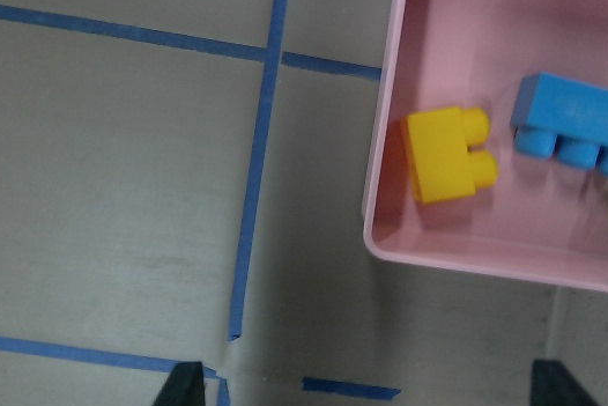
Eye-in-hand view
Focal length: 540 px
What lateral and vertical jog brings the TCP onto the line toward the blue brick? Give it in meters.
Right: 0.172 m, then up: 0.066 m.

What distance along the pointing axis separates the jaws from the blue brick? Give it in meters.
0.218 m.

